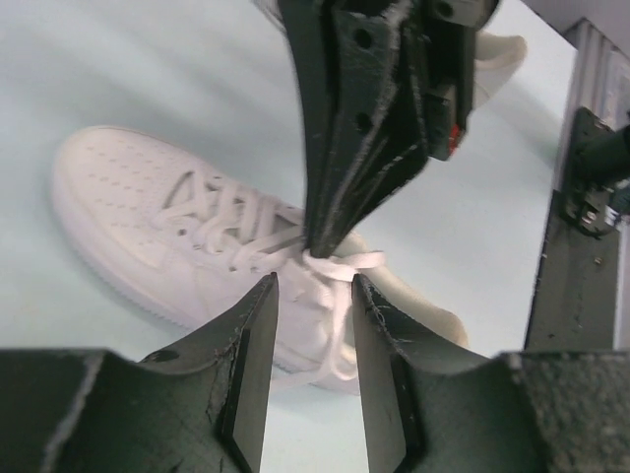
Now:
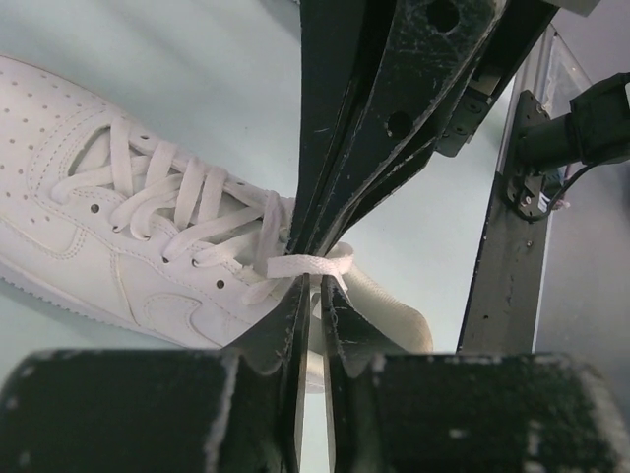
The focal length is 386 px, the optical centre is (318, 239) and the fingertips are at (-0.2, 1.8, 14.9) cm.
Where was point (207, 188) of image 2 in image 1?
[263, 212]
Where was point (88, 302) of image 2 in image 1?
[176, 307]
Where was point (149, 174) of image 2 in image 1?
[220, 204]
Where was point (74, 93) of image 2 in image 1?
[168, 150]
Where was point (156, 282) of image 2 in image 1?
[226, 287]
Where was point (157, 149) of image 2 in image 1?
[225, 185]
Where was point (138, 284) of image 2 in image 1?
[213, 290]
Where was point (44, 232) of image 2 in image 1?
[147, 252]
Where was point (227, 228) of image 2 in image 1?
[280, 241]
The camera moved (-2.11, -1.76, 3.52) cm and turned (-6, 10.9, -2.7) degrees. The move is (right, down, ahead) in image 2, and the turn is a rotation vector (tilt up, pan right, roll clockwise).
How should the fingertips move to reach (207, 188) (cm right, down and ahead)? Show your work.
Match in image 1: (263, 212)
Lens distortion: small
Without the rotation = (263, 212) rotated by (6, -10.9, 2.7) degrees = (186, 164)
Shift in y = 164 - 188 = -24 px
Pixels from centre = 164 - 239 = -75 px
Depth = (focal length * move down - pixels from centre * move ahead) / shift = (386 * (-1.76) - (-75) * 3.52) / (-24) = (-679.36 - (-264)) / (-24) = -415.36 / (-24) = 17.3 cm
Right of the camera = (x - centre x) * depth / focal length = (207 - 318) * 17.3 / 386 = -5.0 cm
Down from the camera = (y - centre y) * depth / focal length = (188 - 239) * 17.3 / 386 = -2.3 cm
Offset = (right, down, depth) - fingertips = (-5.0, -2.3, 17.3) - (-0.2, 1.8, 14.9) = (-4.8, -4.1, 2.4) cm
Between the fingers? no
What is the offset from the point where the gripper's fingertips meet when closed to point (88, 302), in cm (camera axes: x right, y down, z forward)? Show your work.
Match in image 1: (176, 307)
Lens distortion: small
Without the rotation = (176, 307) rotated by (6, -10.9, 2.7) degrees = (85, 261)
Shift in y = 261 - 302 = -41 px
Pixels from centre = 261 - 239 = 22 px
Depth = (focal length * move down - pixels from centre * move ahead) / shift = (386 * (-1.76) - 22 * 3.52) / (-41) = (-679.36 - 77.44) / (-41) = -756.8 / (-41) = 18.5 cm
Right of the camera = (x - centre x) * depth / focal length = (88 - 318) * 18.5 / 386 = -11.0 cm
Down from the camera = (y - centre y) * depth / focal length = (302 - 239) * 18.5 / 386 = 3.0 cm
Offset = (right, down, depth) - fingertips = (-11.0, 3.0, 18.5) - (-0.2, 1.8, 14.9) = (-10.8, 1.2, 3.6) cm
Between the fingers? no
